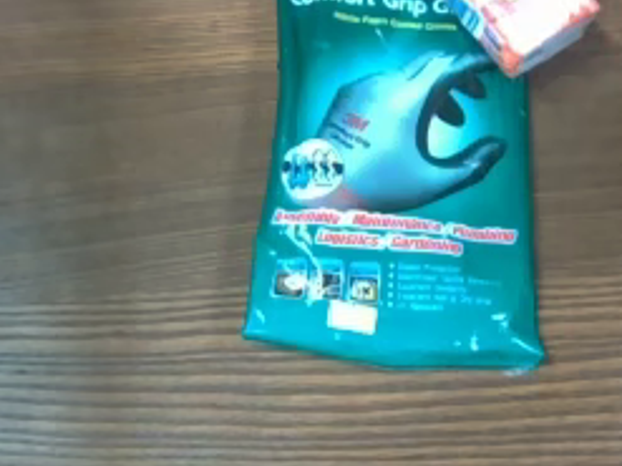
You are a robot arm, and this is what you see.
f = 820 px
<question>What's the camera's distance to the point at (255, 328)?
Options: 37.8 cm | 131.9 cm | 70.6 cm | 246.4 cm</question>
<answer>37.8 cm</answer>
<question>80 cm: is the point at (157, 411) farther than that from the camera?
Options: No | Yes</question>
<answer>No</answer>
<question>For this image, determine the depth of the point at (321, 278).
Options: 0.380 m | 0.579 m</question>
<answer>0.380 m</answer>
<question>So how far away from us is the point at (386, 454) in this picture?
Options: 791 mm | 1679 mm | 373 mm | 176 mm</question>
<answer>373 mm</answer>
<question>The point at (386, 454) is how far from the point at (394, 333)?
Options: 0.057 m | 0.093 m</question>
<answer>0.057 m</answer>
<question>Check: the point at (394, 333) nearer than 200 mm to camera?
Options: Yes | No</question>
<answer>No</answer>
